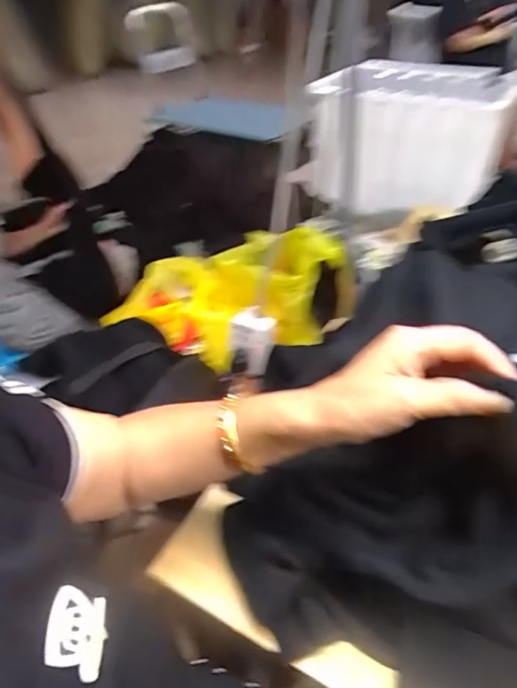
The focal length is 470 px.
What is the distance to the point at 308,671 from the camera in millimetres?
410

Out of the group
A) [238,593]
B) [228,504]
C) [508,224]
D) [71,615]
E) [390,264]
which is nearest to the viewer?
[71,615]

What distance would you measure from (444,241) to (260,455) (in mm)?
422

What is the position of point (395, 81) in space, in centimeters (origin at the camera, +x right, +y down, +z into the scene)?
(71.2, -137.0, 246.5)

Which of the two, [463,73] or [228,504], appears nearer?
[228,504]

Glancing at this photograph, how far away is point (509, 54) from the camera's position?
2136 millimetres

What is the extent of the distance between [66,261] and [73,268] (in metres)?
0.04

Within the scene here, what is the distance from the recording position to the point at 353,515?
0.40 meters

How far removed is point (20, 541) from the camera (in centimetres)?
23.0

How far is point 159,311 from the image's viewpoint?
0.91 meters

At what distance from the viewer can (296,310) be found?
0.80m

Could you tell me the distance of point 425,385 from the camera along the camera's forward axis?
11.93 inches

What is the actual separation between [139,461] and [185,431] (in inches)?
1.78

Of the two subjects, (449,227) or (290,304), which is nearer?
(449,227)

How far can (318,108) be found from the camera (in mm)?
2613

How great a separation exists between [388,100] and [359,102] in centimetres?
16.2

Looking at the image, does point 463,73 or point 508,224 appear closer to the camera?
point 508,224

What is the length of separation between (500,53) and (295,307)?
7.114 feet

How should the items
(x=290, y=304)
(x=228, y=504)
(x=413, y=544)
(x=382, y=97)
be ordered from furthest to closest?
(x=382, y=97) → (x=290, y=304) → (x=228, y=504) → (x=413, y=544)

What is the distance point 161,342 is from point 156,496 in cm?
51.1

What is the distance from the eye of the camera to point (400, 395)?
295mm

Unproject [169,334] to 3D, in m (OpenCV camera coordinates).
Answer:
(-0.167, -0.018, 0.884)

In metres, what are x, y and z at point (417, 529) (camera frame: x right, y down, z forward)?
(0.128, 0.150, 0.383)
